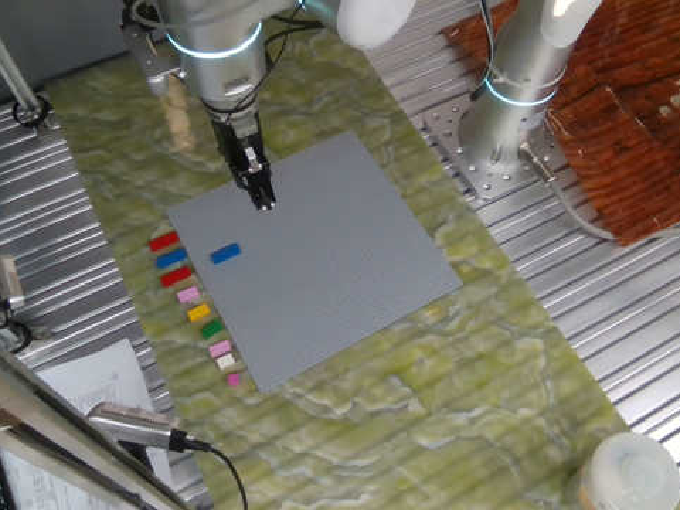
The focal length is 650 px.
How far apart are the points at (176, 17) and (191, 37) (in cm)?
2.4
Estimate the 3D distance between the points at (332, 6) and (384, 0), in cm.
5.0
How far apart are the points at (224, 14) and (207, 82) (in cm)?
9.7
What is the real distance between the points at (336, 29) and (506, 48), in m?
0.459
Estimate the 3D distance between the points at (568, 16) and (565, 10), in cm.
1.8
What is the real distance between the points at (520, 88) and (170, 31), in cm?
59.3
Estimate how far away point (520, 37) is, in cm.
97.8
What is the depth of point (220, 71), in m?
0.698
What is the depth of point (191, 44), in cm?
66.5
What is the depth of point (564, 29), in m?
0.936
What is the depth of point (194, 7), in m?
0.620
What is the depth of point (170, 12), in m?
0.637
